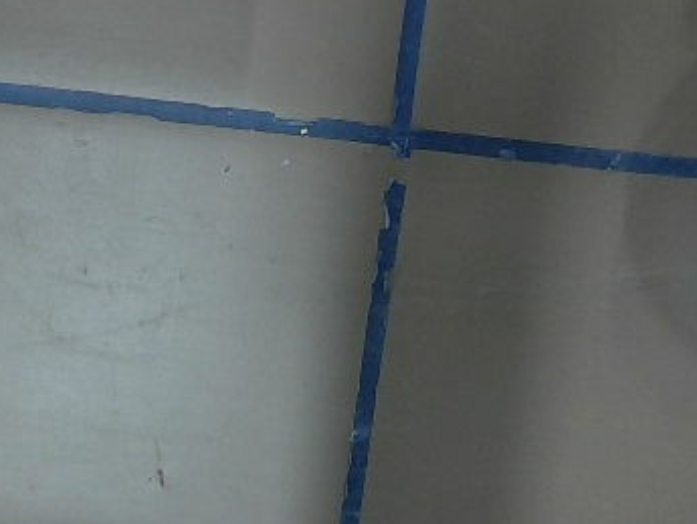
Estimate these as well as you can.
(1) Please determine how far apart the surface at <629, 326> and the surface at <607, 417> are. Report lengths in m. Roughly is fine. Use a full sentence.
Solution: The straight-line distance between the surface at <629, 326> and the surface at <607, 417> is 0.05 m.
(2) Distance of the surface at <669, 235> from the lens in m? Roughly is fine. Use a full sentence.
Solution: The range from the camera to the surface at <669, 235> is 0.49 m.
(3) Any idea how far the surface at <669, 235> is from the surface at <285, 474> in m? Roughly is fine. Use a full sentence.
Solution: The vector from the surface at <669, 235> to the surface at <285, 474> has a length of 0.23 m.
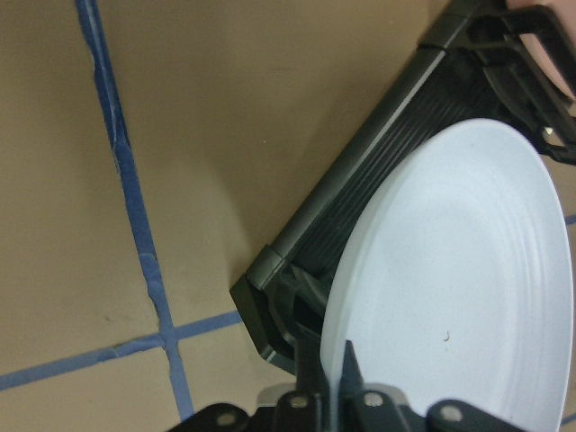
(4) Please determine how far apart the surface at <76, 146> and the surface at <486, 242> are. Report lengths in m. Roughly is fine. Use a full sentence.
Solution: The straight-line distance between the surface at <76, 146> and the surface at <486, 242> is 0.21 m.
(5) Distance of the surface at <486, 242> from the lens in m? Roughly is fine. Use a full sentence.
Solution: The range from the camera to the surface at <486, 242> is 0.21 m.
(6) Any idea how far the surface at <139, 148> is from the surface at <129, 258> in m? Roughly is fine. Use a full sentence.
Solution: The vector from the surface at <139, 148> to the surface at <129, 258> has a length of 0.06 m.
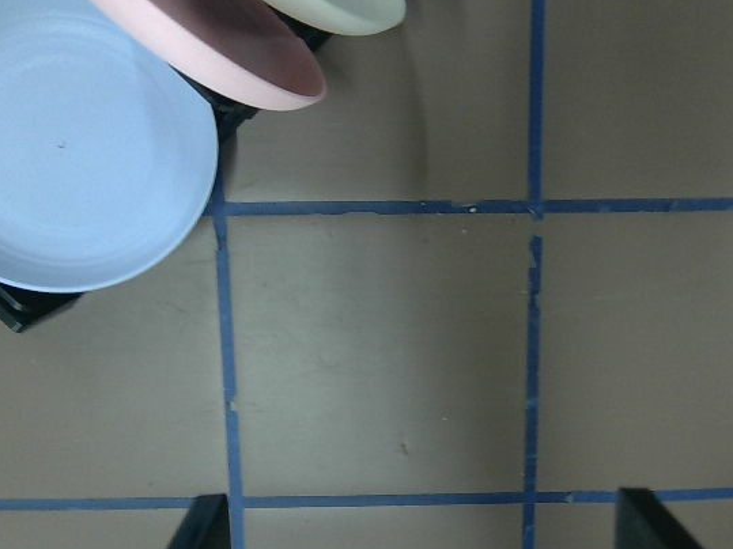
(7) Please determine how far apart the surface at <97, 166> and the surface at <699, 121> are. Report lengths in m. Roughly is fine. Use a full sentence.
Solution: The straight-line distance between the surface at <97, 166> and the surface at <699, 121> is 0.44 m.
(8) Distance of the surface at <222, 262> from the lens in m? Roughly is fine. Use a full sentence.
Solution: The range from the camera to the surface at <222, 262> is 0.49 m.
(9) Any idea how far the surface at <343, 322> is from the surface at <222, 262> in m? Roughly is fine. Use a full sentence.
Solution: The vector from the surface at <343, 322> to the surface at <222, 262> has a length of 0.10 m.
